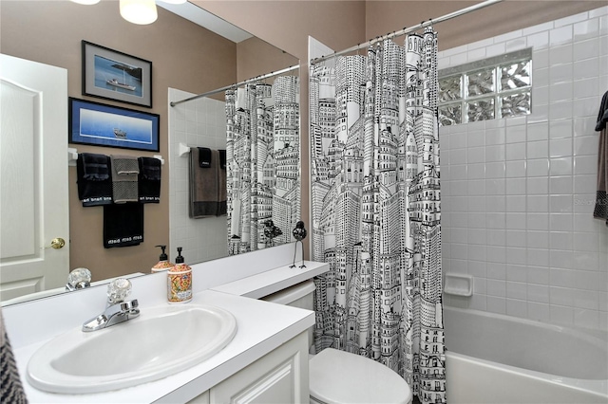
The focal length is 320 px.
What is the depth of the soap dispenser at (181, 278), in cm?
116.0
